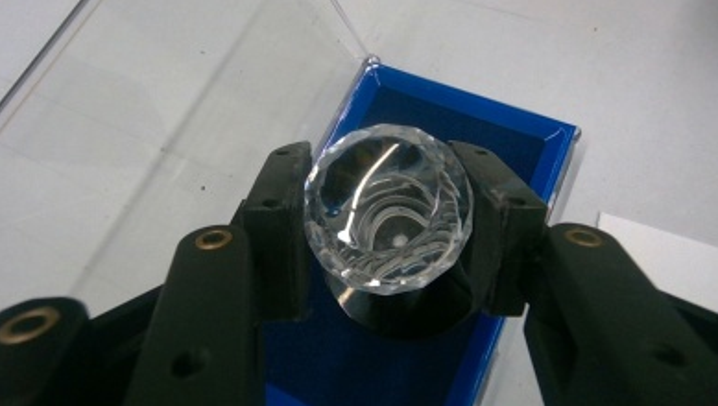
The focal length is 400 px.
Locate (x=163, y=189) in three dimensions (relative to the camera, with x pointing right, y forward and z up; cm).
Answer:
(-8.6, 17.6, 0.6)

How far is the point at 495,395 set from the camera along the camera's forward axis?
134mm

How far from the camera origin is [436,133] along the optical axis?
0.495 feet

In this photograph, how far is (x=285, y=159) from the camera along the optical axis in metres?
0.104

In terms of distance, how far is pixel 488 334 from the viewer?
12.6 centimetres

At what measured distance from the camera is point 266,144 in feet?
0.577

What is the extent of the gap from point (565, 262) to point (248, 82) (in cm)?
16.2

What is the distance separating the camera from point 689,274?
0.451 ft

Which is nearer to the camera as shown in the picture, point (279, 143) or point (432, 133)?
point (432, 133)

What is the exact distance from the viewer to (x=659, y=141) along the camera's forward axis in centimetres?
15.3

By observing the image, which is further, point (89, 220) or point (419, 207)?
point (89, 220)

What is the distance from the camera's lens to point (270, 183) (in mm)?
92

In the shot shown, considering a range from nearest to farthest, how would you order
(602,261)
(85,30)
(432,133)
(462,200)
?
(602,261), (462,200), (432,133), (85,30)

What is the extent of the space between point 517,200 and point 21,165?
0.734 ft

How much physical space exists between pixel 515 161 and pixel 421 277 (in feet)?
0.239

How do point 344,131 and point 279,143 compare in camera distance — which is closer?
point 344,131

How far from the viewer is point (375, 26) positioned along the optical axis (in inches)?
7.40

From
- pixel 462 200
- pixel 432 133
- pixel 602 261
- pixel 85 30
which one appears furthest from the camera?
pixel 85 30

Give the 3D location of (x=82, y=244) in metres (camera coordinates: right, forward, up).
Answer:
(-0.121, 0.173, -0.018)

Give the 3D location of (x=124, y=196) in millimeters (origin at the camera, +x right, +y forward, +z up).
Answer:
(-105, 178, 3)

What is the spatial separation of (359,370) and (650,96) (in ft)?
0.507

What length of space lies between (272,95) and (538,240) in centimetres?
14.0

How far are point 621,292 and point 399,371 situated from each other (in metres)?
0.080
